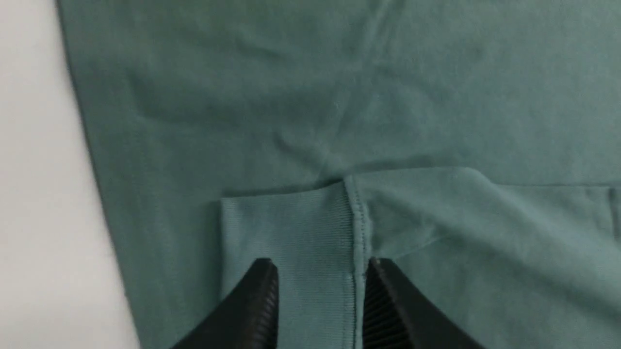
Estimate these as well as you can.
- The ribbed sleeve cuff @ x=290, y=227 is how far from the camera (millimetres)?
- 196 mm.
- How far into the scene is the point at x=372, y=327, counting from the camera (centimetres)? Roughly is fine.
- 10 cm.
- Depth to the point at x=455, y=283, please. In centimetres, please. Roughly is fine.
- 19 cm.
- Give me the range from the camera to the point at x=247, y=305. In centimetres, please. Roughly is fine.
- 9 cm.
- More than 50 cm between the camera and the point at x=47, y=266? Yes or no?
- No.
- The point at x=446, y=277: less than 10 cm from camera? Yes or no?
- No.
